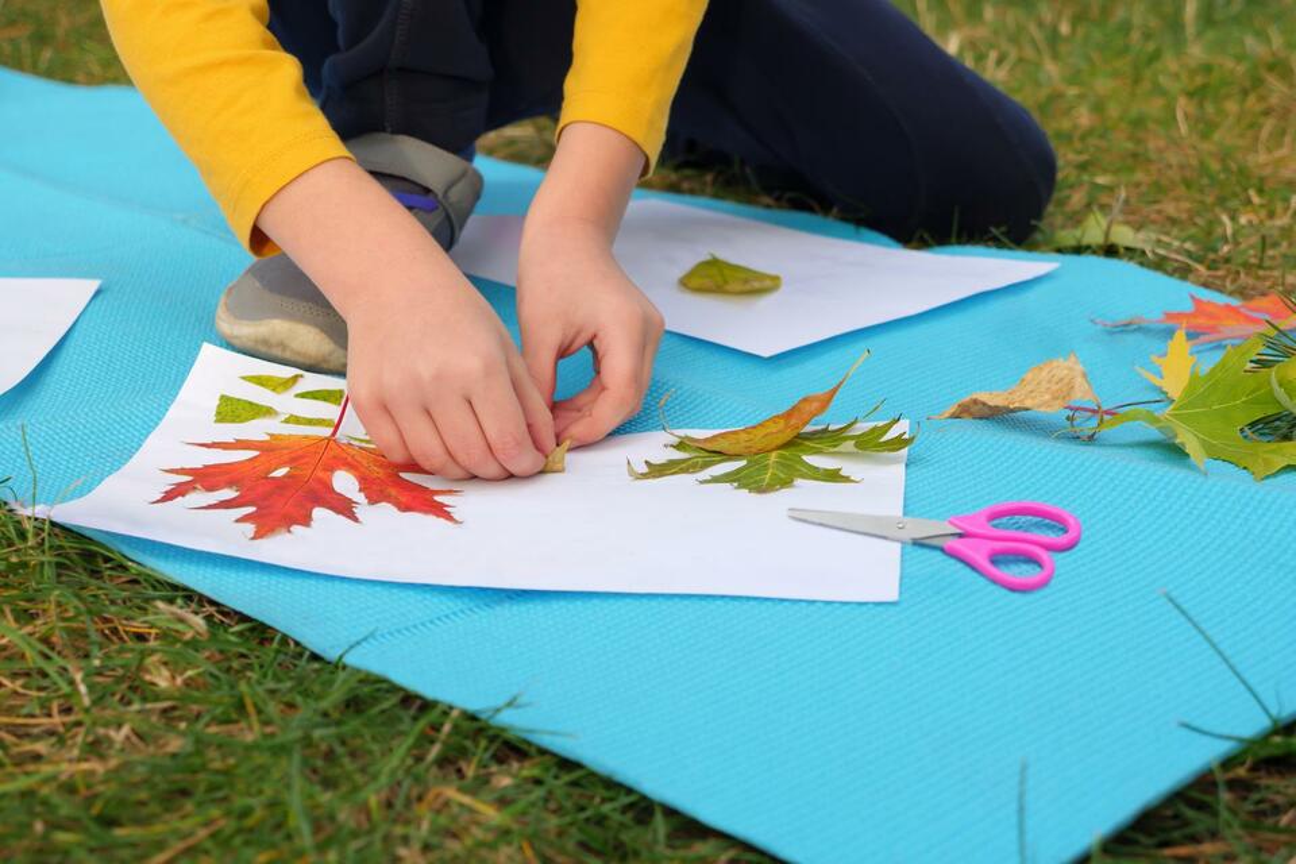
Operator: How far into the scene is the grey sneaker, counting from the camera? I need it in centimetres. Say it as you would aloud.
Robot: Eighty-six centimetres
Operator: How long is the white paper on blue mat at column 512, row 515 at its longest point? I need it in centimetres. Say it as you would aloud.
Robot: Thirty centimetres
